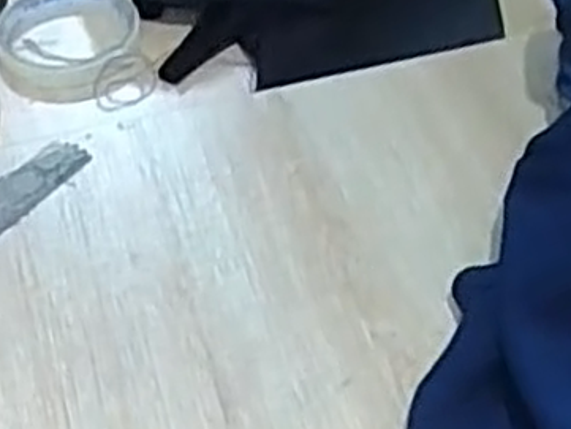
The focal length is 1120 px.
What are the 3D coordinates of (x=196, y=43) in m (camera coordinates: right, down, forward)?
(-0.052, -0.100, 0.655)

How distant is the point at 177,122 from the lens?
562 mm

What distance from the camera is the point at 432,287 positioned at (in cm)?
46.9

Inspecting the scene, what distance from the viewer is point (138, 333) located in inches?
18.35

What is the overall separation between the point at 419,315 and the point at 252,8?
274 mm

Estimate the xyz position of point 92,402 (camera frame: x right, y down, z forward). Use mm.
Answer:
(-77, 75, 439)

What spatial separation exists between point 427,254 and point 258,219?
0.078 metres

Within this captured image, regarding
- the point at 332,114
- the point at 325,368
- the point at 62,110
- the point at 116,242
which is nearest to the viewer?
the point at 325,368

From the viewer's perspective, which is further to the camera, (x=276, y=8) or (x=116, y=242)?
(x=276, y=8)

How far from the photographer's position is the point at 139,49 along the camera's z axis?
65.0 cm

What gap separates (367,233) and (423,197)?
3.5 centimetres

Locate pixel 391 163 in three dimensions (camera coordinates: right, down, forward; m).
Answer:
(0.050, -0.024, 0.535)

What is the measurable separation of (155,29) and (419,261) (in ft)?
0.852

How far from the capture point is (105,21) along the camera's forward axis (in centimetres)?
66.9

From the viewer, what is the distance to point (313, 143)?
541mm

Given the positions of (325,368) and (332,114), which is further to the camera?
(332,114)

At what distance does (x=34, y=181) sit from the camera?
523 mm

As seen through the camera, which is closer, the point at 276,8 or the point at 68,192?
the point at 68,192

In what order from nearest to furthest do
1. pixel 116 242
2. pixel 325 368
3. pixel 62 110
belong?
1. pixel 325 368
2. pixel 116 242
3. pixel 62 110

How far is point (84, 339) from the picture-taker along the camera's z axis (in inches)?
18.16

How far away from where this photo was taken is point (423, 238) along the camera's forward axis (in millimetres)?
496

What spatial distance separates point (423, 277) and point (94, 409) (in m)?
0.148

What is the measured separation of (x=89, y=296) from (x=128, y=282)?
1.8 centimetres
